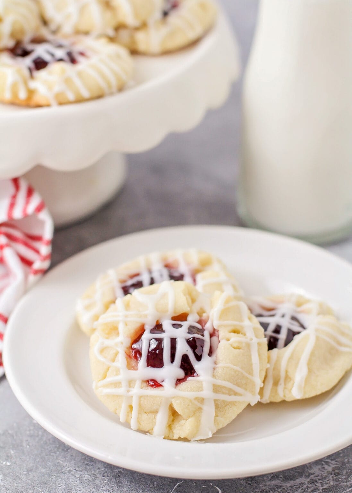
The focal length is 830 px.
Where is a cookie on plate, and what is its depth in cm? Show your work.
Position in the image: (177, 359)
Endpoints: (90, 358), (266, 362)
Size in pixels = sqrt((266 - 90)**2 + (362 - 358)**2) = 176 px
Actual size ~ 6.4 cm
Depth = focal length * actual size / size in pixels = 830 * 6.4 / 176 = 30.2 cm
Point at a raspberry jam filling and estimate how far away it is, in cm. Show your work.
Position in the image: (174, 345)
Endpoints: (130, 355), (209, 337)
Size in pixels = sqrt((209 - 130)**2 + (355 - 337)**2) = 81 px
Actual size ~ 3.0 cm
Depth = focal length * actual size / size in pixels = 830 * 3.0 / 81 = 30.7 cm
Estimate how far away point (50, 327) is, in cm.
34.9
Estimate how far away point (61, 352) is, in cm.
33.7
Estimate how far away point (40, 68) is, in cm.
38.2
